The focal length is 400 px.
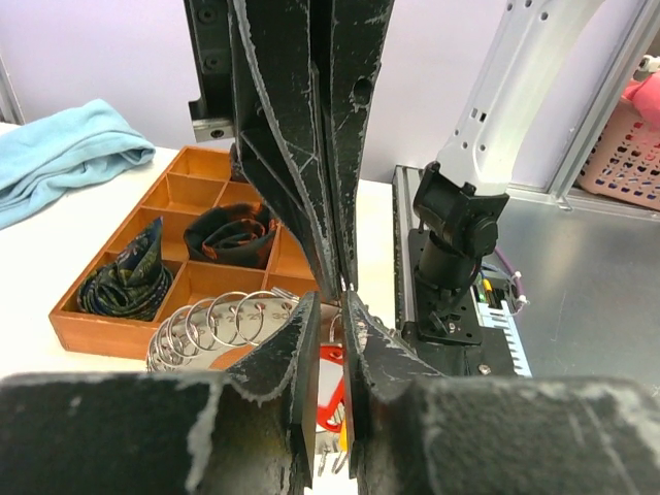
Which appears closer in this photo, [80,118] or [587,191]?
[80,118]

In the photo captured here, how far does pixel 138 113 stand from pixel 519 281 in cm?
68.4

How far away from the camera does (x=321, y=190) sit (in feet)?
0.468

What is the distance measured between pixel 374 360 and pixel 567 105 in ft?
2.367

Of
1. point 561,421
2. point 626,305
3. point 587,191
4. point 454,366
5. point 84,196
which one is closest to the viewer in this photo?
point 561,421

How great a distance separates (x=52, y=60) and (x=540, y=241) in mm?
852

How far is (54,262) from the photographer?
449mm

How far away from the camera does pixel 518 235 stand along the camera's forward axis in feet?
2.007

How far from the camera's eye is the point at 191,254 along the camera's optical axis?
1.333ft

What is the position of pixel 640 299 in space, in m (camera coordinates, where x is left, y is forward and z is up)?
(-0.400, 0.522, -0.069)

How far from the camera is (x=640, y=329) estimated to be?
0.479 m

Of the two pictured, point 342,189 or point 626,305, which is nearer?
point 342,189

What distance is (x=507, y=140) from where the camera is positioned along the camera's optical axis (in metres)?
0.363

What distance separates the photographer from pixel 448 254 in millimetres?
441

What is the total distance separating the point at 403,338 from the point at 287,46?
0.357m

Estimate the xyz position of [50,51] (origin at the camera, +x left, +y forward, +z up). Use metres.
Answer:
(0.480, 0.667, 0.328)

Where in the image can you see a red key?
[328, 387]

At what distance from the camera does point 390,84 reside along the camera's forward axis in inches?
25.81
